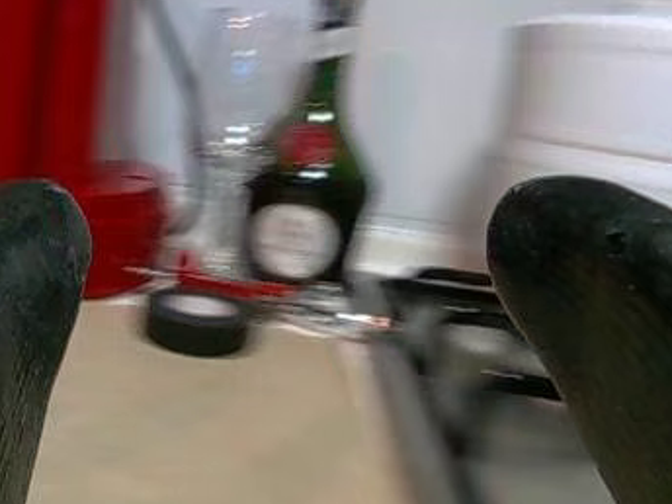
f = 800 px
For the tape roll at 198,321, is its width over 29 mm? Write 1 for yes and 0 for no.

1

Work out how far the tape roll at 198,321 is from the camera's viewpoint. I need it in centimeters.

44.3 cm

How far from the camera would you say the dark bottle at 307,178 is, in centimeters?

57.7 cm

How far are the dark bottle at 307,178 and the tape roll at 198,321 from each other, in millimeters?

170 mm

